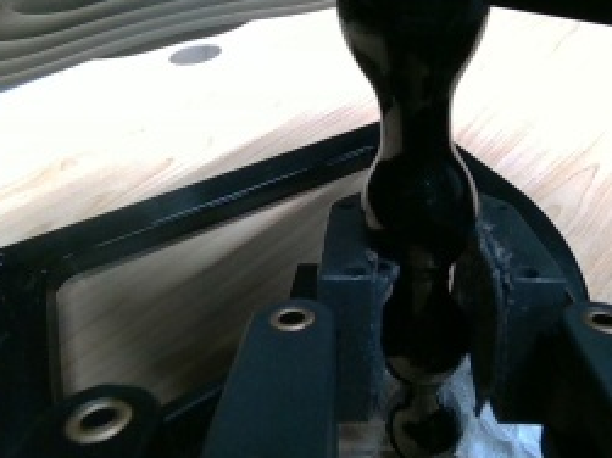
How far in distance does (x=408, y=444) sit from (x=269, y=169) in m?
0.241

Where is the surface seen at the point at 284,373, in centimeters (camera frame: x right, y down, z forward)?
(-0.2, 1.7, 6.3)

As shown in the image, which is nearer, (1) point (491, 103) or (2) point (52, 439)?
(2) point (52, 439)

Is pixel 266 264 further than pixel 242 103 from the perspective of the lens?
No

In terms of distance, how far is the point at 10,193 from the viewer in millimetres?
356

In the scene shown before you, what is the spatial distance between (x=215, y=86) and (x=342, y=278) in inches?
15.64

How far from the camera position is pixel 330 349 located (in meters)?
0.067

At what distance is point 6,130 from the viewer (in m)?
0.434

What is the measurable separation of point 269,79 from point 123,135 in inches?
4.95

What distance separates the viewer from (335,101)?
1.299 ft

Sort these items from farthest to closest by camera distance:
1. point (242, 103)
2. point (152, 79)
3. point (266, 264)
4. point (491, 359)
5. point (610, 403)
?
point (152, 79)
point (242, 103)
point (266, 264)
point (491, 359)
point (610, 403)

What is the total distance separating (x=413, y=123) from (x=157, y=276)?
22.0cm

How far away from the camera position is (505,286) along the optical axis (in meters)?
0.074

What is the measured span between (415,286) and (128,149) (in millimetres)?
332

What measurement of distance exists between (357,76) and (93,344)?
0.284 meters

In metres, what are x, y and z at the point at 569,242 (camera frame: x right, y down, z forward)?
(0.129, 0.007, 0.246)

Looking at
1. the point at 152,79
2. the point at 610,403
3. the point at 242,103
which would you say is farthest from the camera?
the point at 152,79

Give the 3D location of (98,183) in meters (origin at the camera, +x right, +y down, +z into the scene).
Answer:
(-0.130, -0.029, 0.350)

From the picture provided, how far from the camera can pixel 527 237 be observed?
3.34 inches

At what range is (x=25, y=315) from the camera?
0.257 metres

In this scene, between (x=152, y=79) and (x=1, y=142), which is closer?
(x=1, y=142)

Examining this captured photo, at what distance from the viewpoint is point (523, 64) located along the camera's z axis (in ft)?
1.324

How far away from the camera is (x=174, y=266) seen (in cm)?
27.8
